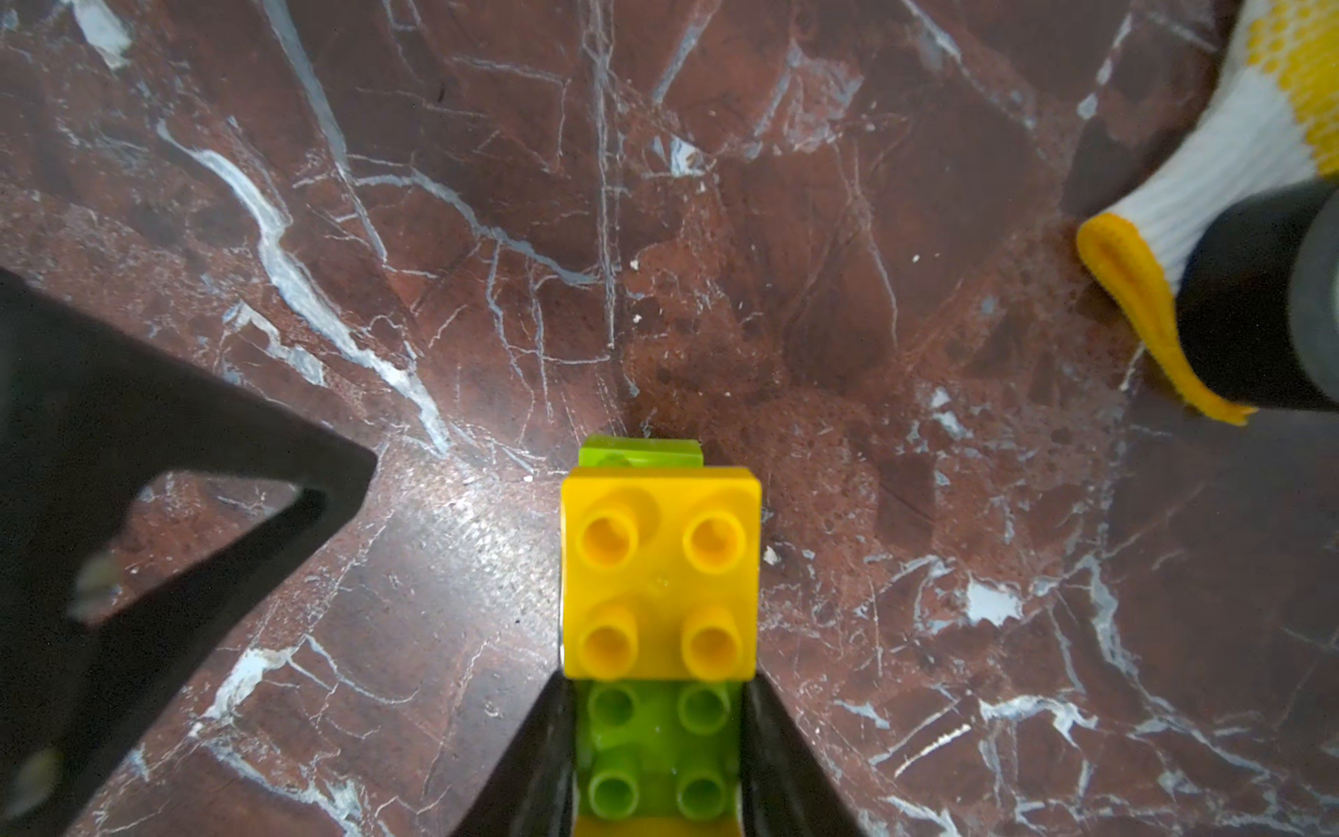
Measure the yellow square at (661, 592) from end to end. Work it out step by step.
Actual size ≈ 3.2 cm
Edge pixels: (661, 469), (661, 679)
Size in pixels = 679 - 469 = 210 px
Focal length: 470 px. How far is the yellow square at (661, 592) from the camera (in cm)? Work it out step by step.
Distance from the camera = focal length · actual size / size in pixels = 470 · 3.2 / 210 = 7.2 cm
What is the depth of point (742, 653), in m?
0.074
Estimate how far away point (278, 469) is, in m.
0.075
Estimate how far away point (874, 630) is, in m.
0.166
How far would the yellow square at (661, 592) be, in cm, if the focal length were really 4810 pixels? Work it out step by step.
Distance from the camera = focal length · actual size / size in pixels = 4810 · 3.2 / 210 = 73.3 cm
